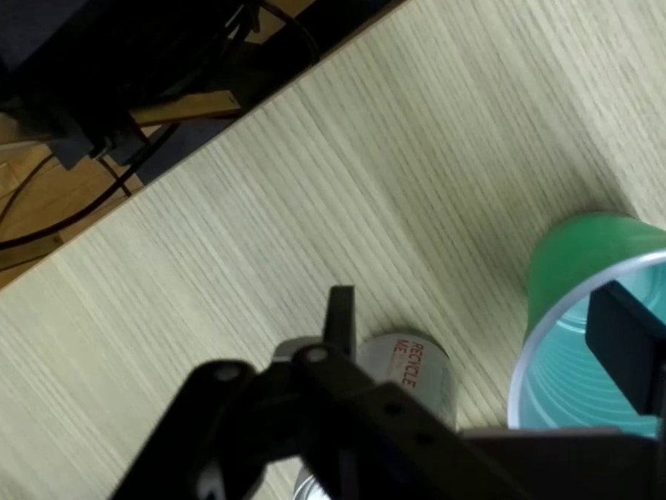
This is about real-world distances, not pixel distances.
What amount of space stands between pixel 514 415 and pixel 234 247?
18.1 cm

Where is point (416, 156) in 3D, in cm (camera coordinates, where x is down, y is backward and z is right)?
(-4.4, -25.6, 3.9)

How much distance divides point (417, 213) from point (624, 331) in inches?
5.37

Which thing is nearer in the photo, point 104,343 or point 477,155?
point 477,155

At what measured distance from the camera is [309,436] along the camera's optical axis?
12.0 centimetres

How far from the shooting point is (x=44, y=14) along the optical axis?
0.772ft

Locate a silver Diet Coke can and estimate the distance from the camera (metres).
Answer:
(409, 365), 0.244 metres

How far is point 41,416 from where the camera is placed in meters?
0.352

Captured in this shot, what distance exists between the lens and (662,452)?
7.9cm

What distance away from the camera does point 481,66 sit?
0.783ft

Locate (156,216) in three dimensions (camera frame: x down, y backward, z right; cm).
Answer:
(-1.8, -29.6, -9.3)

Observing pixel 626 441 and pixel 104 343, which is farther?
pixel 104 343

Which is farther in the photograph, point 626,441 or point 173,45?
point 173,45

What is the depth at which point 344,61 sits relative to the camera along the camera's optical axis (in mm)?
252

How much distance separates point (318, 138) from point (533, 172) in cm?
10.2

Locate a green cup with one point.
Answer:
(572, 245)

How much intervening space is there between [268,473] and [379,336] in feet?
0.380

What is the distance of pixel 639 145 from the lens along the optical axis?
0.231 meters

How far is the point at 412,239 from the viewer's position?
0.267 m
